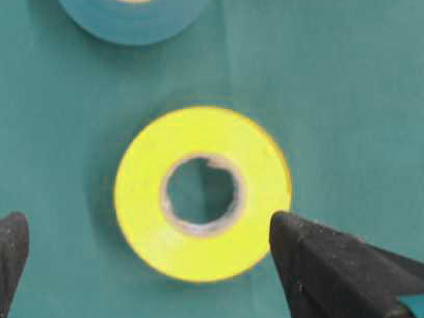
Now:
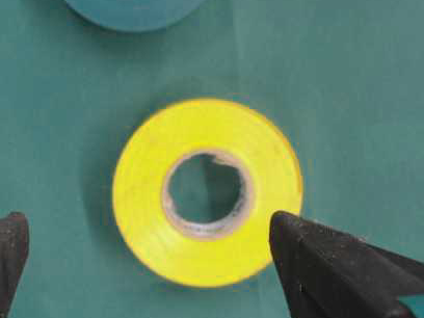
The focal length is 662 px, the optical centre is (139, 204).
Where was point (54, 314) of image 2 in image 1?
[59, 310]
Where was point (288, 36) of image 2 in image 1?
[277, 50]
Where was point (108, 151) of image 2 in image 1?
[110, 156]
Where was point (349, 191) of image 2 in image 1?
[336, 194]
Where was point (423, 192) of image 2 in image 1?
[405, 195]
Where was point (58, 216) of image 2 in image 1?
[64, 217]
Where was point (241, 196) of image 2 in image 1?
[234, 198]
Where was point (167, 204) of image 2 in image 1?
[166, 204]
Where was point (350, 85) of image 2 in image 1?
[335, 95]
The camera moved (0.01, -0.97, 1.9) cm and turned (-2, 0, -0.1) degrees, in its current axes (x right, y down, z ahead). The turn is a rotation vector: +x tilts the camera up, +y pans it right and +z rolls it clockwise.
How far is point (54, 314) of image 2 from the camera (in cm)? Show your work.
Same point in image 1: (59, 310)
Lens distortion: small
With the camera's turn undone = (59, 310) rotated by (2, 0, 0.1) degrees = (59, 286)
Shift in y = 286 - 314 = -28 px
Pixels from centre = 286 - 204 = 82 px
Depth = (focal length * move down - pixels from centre * move ahead) / shift = (662 * (-0.97) - 82 * 1.9) / (-28) = (-642.14 - 155.8) / (-28) = -797.94 / (-28) = 28.5 cm
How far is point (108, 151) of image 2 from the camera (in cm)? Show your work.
Same point in image 1: (110, 156)
Lens distortion: small
With the camera's turn undone = (110, 156) rotated by (2, 0, 0.1) degrees = (110, 133)
Shift in y = 133 - 151 = -18 px
Pixels from centre = 133 - 204 = -71 px
Depth = (focal length * move down - pixels from centre * move ahead) / shift = (662 * (-0.97) - (-71) * 1.9) / (-18) = (-642.14 - (-134.9)) / (-18) = -507.24 / (-18) = 28.2 cm
